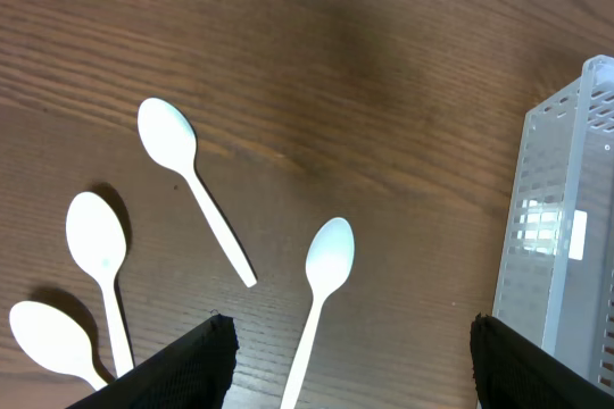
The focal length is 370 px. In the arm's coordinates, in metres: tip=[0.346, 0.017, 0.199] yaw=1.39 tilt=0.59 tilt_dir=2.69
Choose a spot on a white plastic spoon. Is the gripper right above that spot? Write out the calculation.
White plastic spoon: pixel (330, 256)
Going straight down, the gripper lands at: (302, 272)
Offset right in the picture ≈ 0.022 m
Offset up in the picture ≈ 0.014 m
Picture right, in the arm's axes = (cos(yaw), sin(yaw)) = (cos(1.39), sin(1.39)) = (0.180, 0.984)
Picture up, in the arm's axes = (-sin(yaw), cos(yaw)) = (-0.984, 0.180)
Move = offset right × picture right + offset up × picture up = 0.022 × (0.180, 0.984) + 0.014 × (-0.984, 0.180) = (-0.010, 0.024) m
Target = tip + move = (0.346, 0.017) + (-0.010, 0.024) = (0.336, 0.041) m
Distance to move = √((-0.010)² + 0.024²) = 0.026 m
Lined up (within 0.02 m)? 0.026 ≥ 0.02, so no
